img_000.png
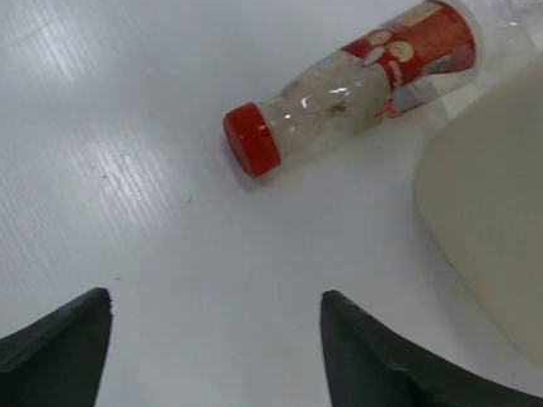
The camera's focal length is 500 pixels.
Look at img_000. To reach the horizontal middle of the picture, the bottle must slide left.
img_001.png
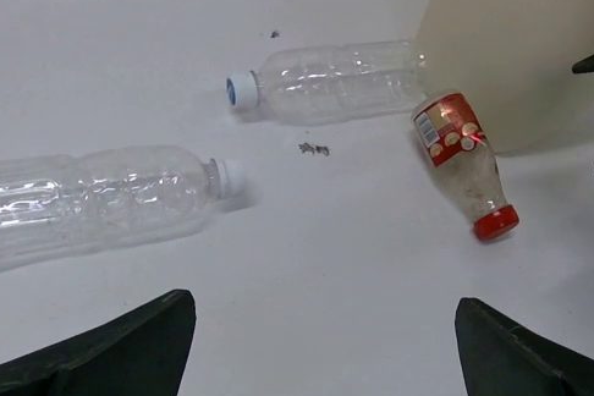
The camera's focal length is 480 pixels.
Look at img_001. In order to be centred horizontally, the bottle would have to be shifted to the right.
